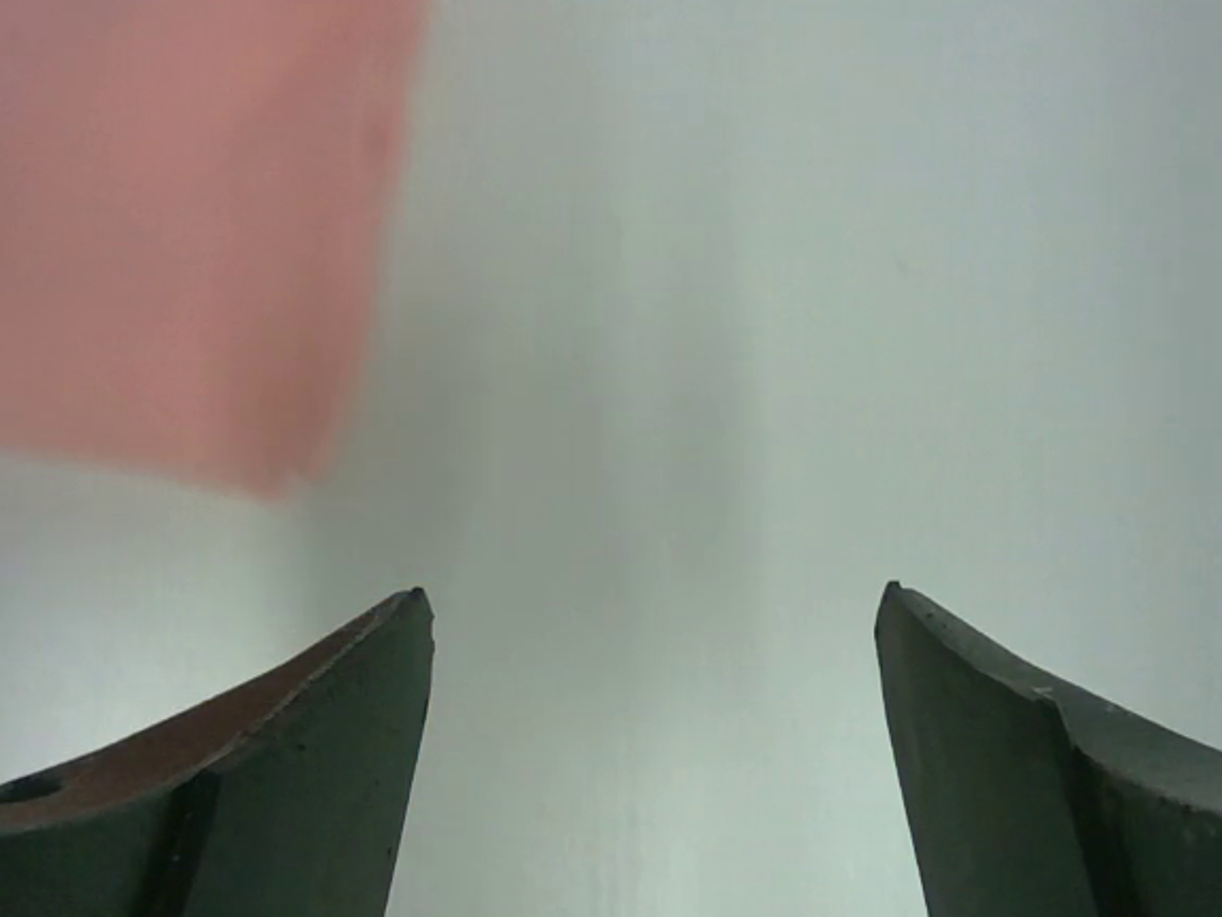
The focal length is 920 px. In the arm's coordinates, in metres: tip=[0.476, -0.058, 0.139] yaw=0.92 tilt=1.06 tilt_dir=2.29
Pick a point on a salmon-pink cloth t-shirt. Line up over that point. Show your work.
Salmon-pink cloth t-shirt: pixel (75, 168)
Going straight down, the gripper lands at: (511, 622)
Error right in the picture ~ -0.115 m
Error up in the picture ~ 0.112 m
Picture right, in the arm's axes = (cos(yaw), sin(yaw)) = (cos(0.92), sin(0.92)) = (0.606, 0.796)
Picture up, in the arm's axes = (-sin(yaw), cos(yaw)) = (-0.796, 0.606)
Move = error right * picture right + error up * picture up = -0.115 * (0.606, 0.796) + 0.112 * (-0.796, 0.606) = (-0.159, -0.024) m
Target = tip + move = (0.476, -0.058) + (-0.159, -0.024) = (0.317, -0.082) m
Length of the move = sqrt((-0.159)**2 + (-0.024)**2) = 0.161 m
Lined up before the move (within 0.02 m)? 0.161 >= 0.02, so no
